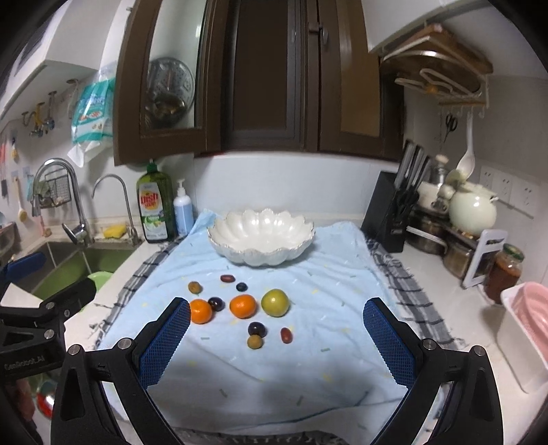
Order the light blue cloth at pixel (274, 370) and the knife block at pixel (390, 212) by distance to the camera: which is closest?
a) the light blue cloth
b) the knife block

a

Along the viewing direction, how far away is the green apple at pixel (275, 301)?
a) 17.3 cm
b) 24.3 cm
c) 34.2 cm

c

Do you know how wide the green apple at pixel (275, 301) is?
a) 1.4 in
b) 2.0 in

b

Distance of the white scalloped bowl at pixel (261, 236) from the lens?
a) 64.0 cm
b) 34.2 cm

a

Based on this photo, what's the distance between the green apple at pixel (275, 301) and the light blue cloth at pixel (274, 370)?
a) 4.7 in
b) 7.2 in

a

